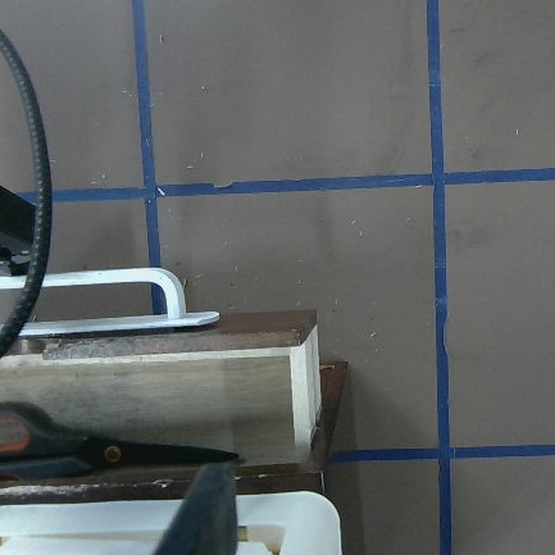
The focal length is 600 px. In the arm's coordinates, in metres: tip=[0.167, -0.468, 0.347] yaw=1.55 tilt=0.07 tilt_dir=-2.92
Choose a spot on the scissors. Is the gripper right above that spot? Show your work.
Scissors: at (8, 441)
Spot straight below the gripper: (393, 315)
Gap right in the image ≈ -0.257 m
Gap up in the image ≈ -0.062 m
Image right, in the arm's axes = (cos(yaw), sin(yaw)) = (cos(1.55), sin(1.55)) = (0.021, 1.000)
Image up, in the arm's axes = (-sin(yaw), cos(yaw)) = (-1.000, 0.021)
Move = gap right × image right + gap up × image up = -0.257 × (0.021, 1.000) + (-0.062) × (-1.000, 0.021) = (0.057, -0.258) m
Target = tip + move = (0.167, -0.468) + (0.057, -0.258) = (0.224, -0.726) m
Distance to move = √(0.057² + (-0.258)²) = 0.264 m
Lined up (within 0.02 m)? 0.264 ≥ 0.02, so no
